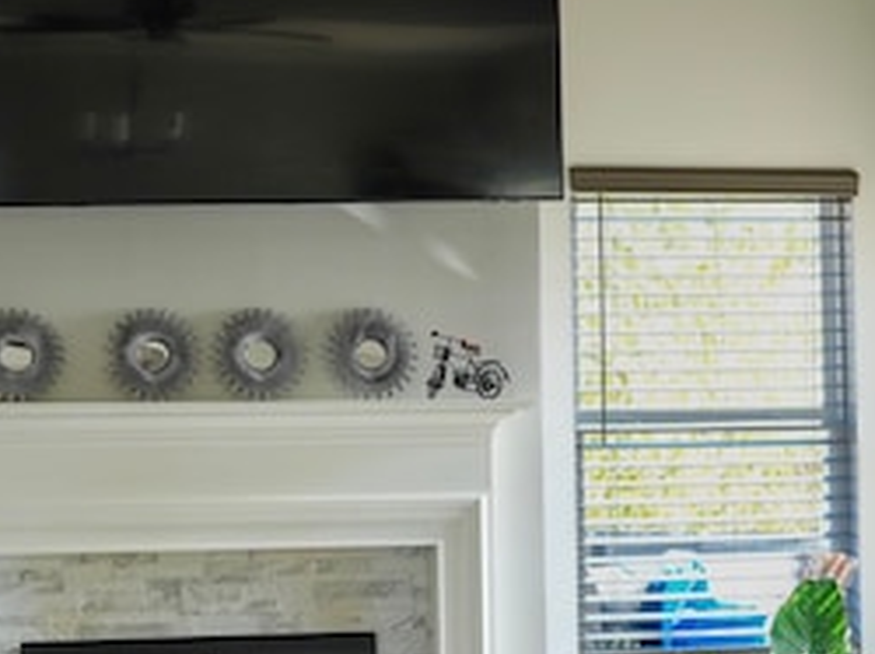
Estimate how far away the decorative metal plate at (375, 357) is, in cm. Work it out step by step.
Endpoints: (369, 307), (369, 396)
Real size ≈ 23.5 cm
Apparent size = 396 - 307 = 89 px
Focal length ≈ 1980 px
Distance = focal length * real size / apparent size = 1980 * 23.5 / 89 = 522.8 cm
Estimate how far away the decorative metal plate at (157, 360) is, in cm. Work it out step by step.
Endpoints: (151, 309), (151, 400)
Real size ≈ 23.4 cm
Apparent size = 400 - 309 = 91 px
Distance = focal length * real size / apparent size = 1980 * 23.4 / 91 = 509.1 cm
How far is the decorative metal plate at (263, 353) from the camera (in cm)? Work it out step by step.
Endpoints: (258, 308), (258, 399)
Real size ≈ 23.7 cm
Apparent size = 399 - 308 = 91 px
Distance = focal length * real size / apparent size = 1980 * 23.7 / 91 = 515.7 cm
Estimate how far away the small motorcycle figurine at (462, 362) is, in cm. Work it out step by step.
Endpoints: (424, 381), (512, 381)
Real size ≈ 23.3 cm
Apparent size = 512 - 424 = 88 px
Distance = focal length * real size / apparent size = 1980 * 23.3 / 88 = 524.2 cm
